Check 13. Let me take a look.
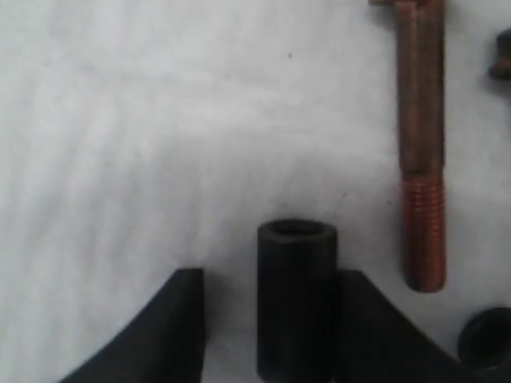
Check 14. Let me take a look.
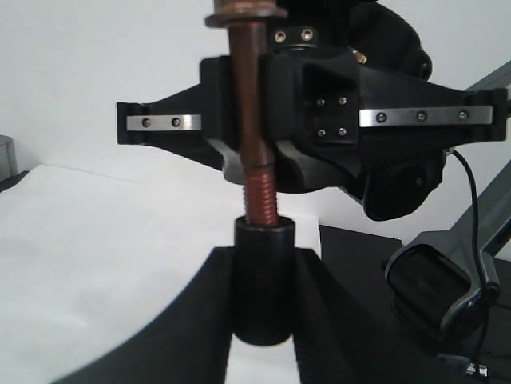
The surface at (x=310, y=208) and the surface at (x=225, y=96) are 696 mm apart.
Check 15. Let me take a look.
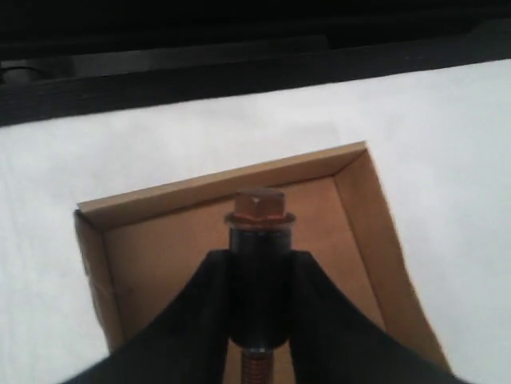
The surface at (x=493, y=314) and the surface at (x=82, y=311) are 333 mm apart.
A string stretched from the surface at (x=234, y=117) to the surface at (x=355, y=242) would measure 145 mm.
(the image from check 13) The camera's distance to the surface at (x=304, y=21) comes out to 114 mm.
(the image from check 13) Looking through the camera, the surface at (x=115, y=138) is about 114 mm away.
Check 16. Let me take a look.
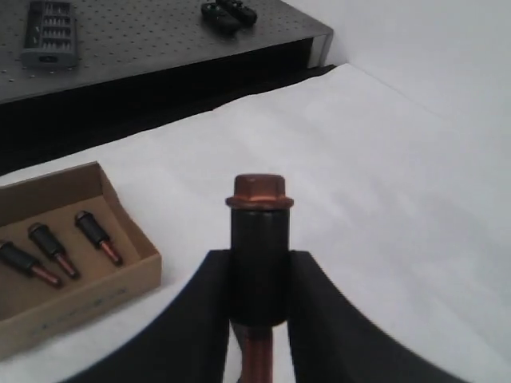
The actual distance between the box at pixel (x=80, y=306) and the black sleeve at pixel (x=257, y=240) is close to 289 mm.
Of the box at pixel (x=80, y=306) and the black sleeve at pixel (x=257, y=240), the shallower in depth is the black sleeve.
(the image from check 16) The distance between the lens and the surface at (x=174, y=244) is 443 mm.
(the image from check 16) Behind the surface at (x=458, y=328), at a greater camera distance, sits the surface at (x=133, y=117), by 190 mm.
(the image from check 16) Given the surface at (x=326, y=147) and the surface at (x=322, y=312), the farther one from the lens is the surface at (x=326, y=147).
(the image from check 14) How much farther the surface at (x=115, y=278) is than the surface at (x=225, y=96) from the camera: 463 mm.
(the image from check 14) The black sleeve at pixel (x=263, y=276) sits 105 mm from the camera.
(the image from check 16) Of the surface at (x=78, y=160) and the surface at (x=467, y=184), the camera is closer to the surface at (x=78, y=160).
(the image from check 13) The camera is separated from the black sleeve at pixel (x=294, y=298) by 105 mm.
